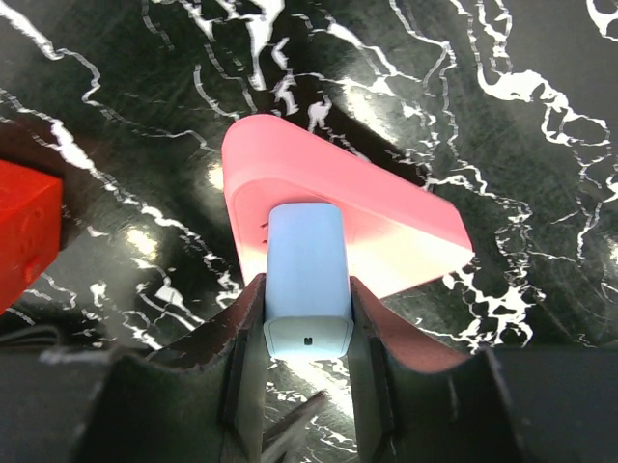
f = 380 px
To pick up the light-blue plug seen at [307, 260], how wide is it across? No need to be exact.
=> 0.03 m
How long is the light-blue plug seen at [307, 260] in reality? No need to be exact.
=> 0.05 m
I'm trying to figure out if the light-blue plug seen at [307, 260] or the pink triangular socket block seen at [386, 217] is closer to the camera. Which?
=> the light-blue plug
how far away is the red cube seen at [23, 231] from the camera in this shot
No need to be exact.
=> 0.19 m
